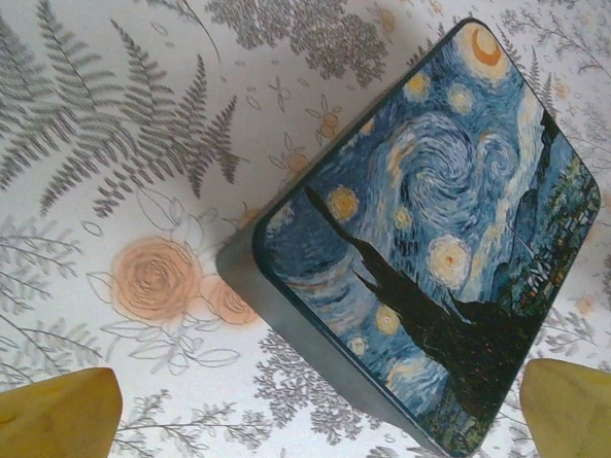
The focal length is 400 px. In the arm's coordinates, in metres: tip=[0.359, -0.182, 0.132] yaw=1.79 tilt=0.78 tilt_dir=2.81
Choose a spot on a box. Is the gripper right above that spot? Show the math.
Box: pixel (431, 247)
Going straight down, the gripper lands at: (209, 350)
Error right in the picture ≈ 0.072 m
Error up in the picture ≈ 0.043 m
Picture right, in the arm's axes = (cos(yaw), sin(yaw)) = (cos(1.79), sin(1.79)) = (-0.217, 0.976)
Picture up, in the arm's axes = (-sin(yaw), cos(yaw)) = (-0.976, -0.217)
Move = error right * picture right + error up * picture up = 0.072 * (-0.217, 0.976) + 0.043 * (-0.976, -0.217) = (-0.058, 0.061) m
Goal = tip + move = (0.359, -0.182) + (-0.058, 0.061) = (0.301, -0.121) m
Length of the move = sqrt((-0.058)^2 + 0.061^2) = 0.084 m
Lined up (within 0.02 m)? 0.084 >= 0.02, so no
